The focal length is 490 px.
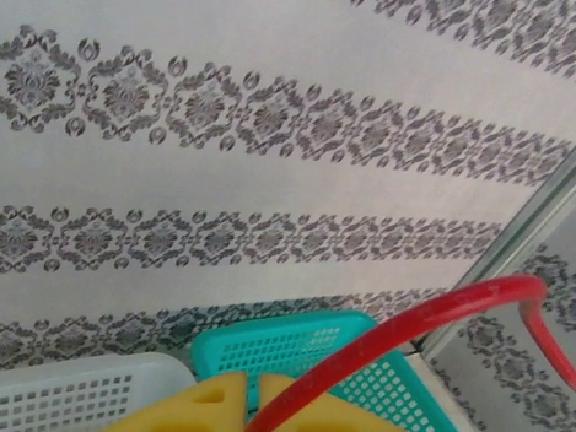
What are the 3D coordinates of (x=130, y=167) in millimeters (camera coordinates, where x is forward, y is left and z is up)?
(363, 121, 37)

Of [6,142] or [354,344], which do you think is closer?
[354,344]

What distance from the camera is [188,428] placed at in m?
0.07

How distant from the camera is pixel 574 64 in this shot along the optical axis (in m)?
0.52

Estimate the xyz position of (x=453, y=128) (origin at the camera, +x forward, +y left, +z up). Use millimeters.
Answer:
(507, -168, 89)

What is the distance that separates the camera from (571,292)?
2.176 feet

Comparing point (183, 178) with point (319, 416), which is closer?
point (319, 416)

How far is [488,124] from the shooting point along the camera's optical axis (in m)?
0.53

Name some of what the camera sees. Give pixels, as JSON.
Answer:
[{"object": "red cable", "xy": [416, 319]}]

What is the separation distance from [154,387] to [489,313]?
53.2cm

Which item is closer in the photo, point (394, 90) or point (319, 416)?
point (319, 416)

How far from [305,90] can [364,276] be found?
0.31 m

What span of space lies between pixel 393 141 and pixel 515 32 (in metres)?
0.14

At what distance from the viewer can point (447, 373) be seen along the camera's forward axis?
0.81m

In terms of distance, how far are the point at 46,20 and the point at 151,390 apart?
32.9 cm

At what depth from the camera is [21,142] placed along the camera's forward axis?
1.019ft

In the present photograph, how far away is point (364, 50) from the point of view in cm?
39.2

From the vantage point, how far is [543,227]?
2.231 feet
